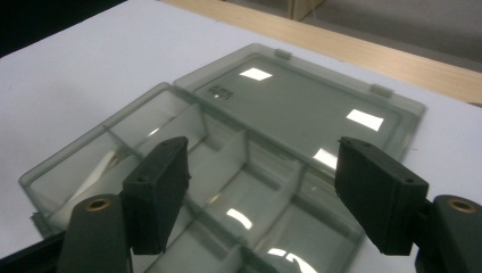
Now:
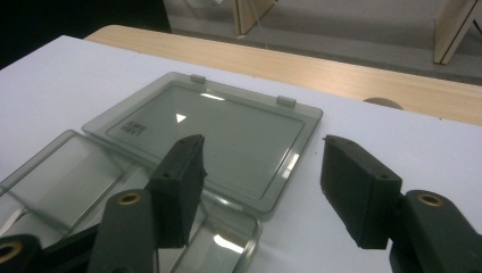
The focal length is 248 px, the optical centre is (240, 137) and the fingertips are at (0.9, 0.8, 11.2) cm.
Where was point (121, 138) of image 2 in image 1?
[209, 99]
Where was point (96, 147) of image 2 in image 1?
[188, 103]
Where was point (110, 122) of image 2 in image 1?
[198, 82]
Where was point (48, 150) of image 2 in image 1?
[145, 98]
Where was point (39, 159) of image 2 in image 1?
[137, 105]
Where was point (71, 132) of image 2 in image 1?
[165, 85]
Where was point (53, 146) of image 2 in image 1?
[150, 94]
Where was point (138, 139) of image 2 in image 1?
[226, 103]
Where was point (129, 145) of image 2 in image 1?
[218, 107]
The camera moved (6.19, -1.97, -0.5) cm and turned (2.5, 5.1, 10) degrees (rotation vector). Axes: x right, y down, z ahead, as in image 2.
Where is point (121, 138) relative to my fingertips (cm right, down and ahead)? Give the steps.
Match in image 1: (209, 99)
Lens distortion: small
Without the rotation = (209, 99) rotated by (-2.5, -5.1, -10) degrees = (181, 117)
Shift in x = 181 - 121 = 60 px
Pixels from centre = 181 - 240 = -59 px
Depth = (focal length · move right - pixels from centre · move ahead) / shift = (248 · 6.19 - (-59) · (-0.5)) / 60 = (1535.12 - 29.5) / 60 = 1505.62 / 60 = 25.1 cm
Right of the camera = (x - centre x) · depth / focal length = (121 - 240) · 25.1 / 248 = -12.0 cm
Down from the camera = (y - centre y) · depth / focal length = (138 - 137) · 25.1 / 248 = 0.1 cm
From the fingertips = (right, down, depth) - fingertips = (-12.0, 0.1, 25.1) - (0.9, 0.8, 11.2) = (-12.9, -0.7, 13.9) cm
Between the fingers? no
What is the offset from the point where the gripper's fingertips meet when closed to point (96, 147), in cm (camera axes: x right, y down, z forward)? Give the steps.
Match in image 1: (188, 103)
Lens distortion: small
Without the rotation = (188, 103) rotated by (-2.5, -5.1, -10) degrees = (161, 125)
Shift in x = 161 - 96 = 65 px
Pixels from centre = 161 - 240 = -79 px
Depth = (focal length · move right - pixels from centre · move ahead) / shift = (248 · 6.19 - (-79) · (-0.5)) / 65 = (1535.12 - 39.5) / 65 = 1495.62 / 65 = 23.0 cm
Right of the camera ≈ -13.5 cm
Down from the camera ≈ 0.9 cm
From the fingertips = (right, down, depth) - fingertips = (-13.5, 0.9, 23.0) - (0.9, 0.8, 11.2) = (-14.4, 0.1, 11.8) cm
Between the fingers? no
